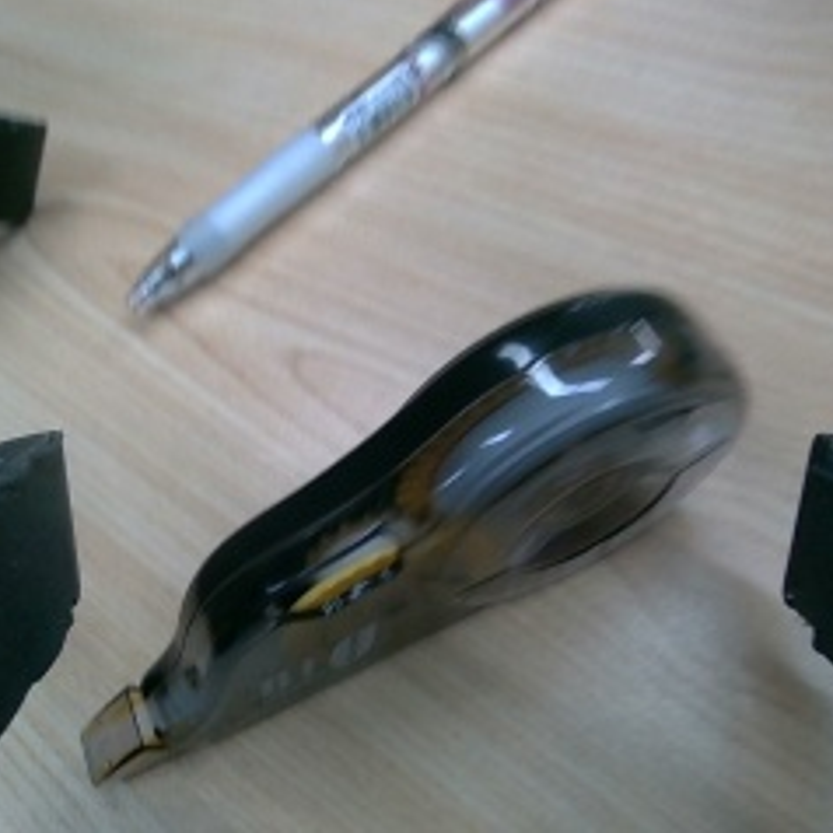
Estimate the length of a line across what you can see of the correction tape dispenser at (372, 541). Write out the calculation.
Physical span: about 8.5 cm
Edges: (156, 662), (719, 350)
Span in the image = sqrt((719 - 156)^2 + (662 - 350)^2) = 644 px
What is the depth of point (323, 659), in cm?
10.4
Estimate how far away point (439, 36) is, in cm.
17.2
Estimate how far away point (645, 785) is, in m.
0.100
